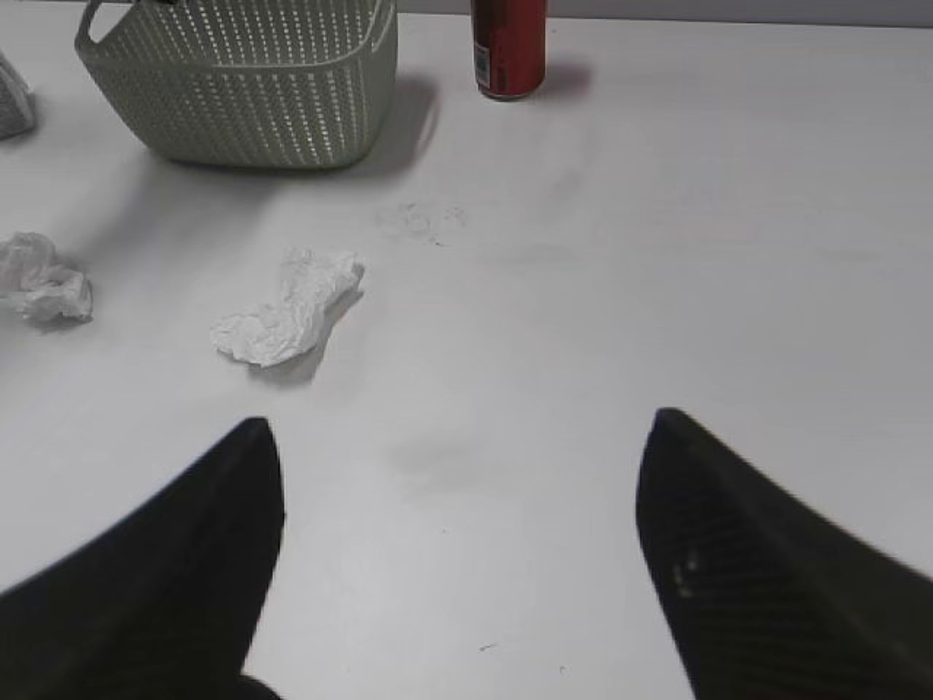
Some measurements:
1. Determine the lateral and vertical displacement of the end effector required to align it with the basket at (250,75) in the gripper's own frame. In inches, please. Leave out the unit. Positive means left and up.
(4.8, 1.2)
